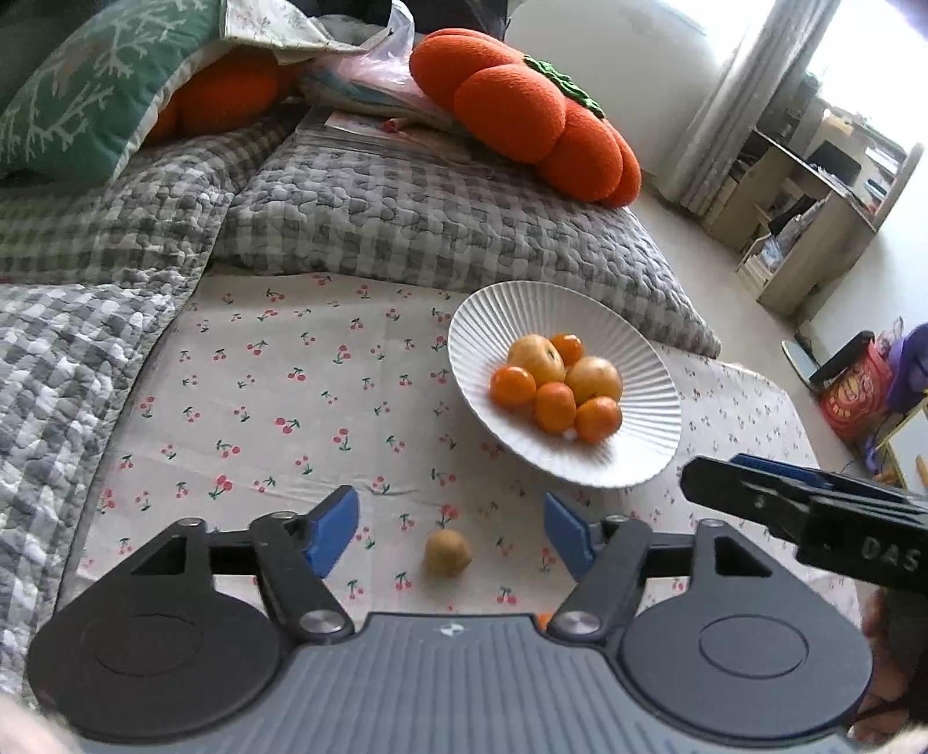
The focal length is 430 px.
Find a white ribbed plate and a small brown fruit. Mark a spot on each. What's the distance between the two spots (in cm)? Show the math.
White ribbed plate: at (638, 464), depth ≈ 30.5 cm
Small brown fruit: at (447, 553), depth ≈ 24.8 cm
Difference across the image ≈ 15.1 cm
Depth difference = 30.5 - 24.8 = 5.7 cm
Distance = √(difference across the image² + depth difference²) = √(15.1² + 5.7²) = 16.1 cm
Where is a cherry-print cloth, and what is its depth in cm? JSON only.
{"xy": [279, 395], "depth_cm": 30.6}
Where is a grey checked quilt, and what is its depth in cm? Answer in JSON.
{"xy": [406, 209], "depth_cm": 38.7}
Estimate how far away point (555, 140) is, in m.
0.423
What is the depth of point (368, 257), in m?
0.388
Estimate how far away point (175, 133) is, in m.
0.376
